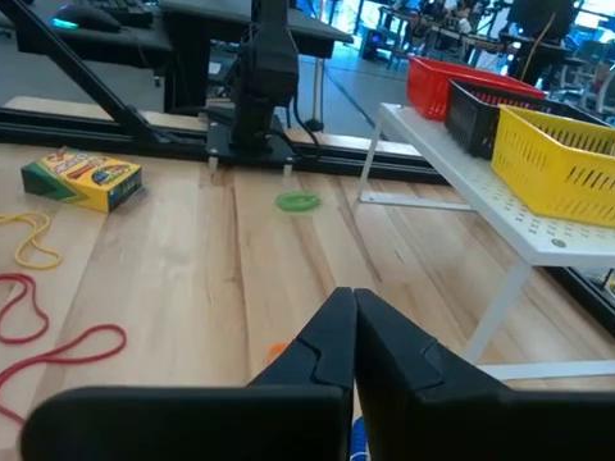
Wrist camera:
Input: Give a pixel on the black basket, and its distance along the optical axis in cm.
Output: [491, 115], 37.6 cm
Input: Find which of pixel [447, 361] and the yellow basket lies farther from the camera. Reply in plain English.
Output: The yellow basket, by depth.
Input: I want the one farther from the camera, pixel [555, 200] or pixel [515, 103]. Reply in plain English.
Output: Pixel [515, 103] is deeper.
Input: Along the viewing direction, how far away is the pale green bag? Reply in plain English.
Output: I can't answer that: there isn't a pale green bag in the photo.
